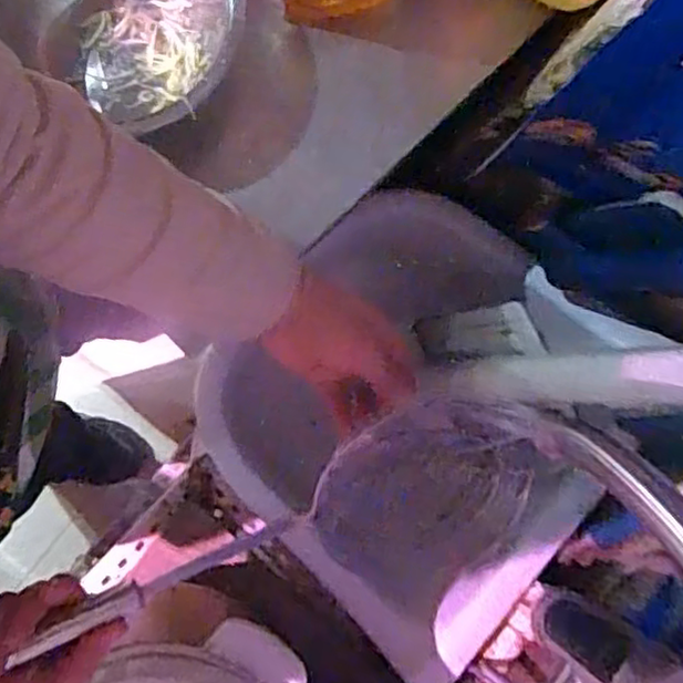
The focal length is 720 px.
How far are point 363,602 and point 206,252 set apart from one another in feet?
1.516

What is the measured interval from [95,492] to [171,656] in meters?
0.716

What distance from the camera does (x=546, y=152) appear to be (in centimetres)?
65.9

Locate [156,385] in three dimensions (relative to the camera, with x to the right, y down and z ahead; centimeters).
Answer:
(-34.4, 7.4, 132.3)

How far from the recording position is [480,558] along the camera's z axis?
78.1cm

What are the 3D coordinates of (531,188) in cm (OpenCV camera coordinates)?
(17.8, -15.4, 72.6)

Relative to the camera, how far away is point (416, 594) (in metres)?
0.782

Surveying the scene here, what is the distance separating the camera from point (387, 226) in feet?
2.867

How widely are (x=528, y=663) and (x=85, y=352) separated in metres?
0.861

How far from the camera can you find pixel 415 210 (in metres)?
0.853

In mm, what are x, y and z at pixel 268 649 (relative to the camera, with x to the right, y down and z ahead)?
(-66, 234, 630)

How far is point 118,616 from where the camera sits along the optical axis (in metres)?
0.469

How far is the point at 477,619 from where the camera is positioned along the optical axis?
76.9 cm

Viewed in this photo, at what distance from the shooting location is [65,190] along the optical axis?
36.9cm

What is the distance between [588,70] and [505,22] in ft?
0.337

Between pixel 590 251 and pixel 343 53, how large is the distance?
0.319 meters

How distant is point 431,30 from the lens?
59.7 cm
